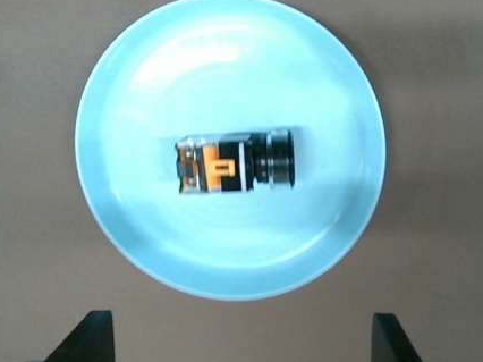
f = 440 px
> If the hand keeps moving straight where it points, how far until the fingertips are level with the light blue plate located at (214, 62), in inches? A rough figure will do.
4 inches.
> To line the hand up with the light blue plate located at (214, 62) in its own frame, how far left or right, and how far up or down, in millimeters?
23 millimeters to the left; 117 millimeters up.
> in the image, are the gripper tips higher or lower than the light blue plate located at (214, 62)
Lower.
